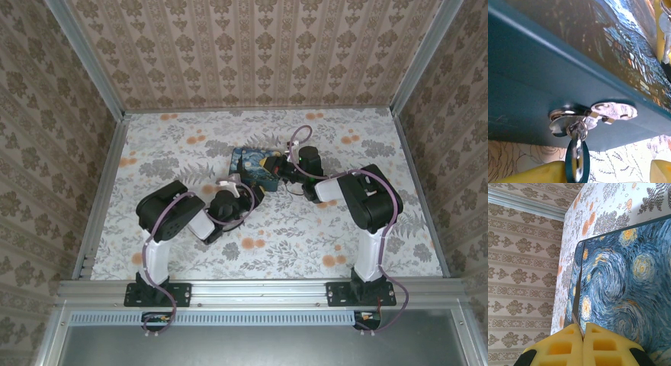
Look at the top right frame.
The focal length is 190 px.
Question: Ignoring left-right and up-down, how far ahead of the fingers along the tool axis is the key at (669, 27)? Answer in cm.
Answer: 3.4

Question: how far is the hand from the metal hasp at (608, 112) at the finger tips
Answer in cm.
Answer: 3.8

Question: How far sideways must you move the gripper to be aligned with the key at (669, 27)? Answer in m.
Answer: 0.031 right

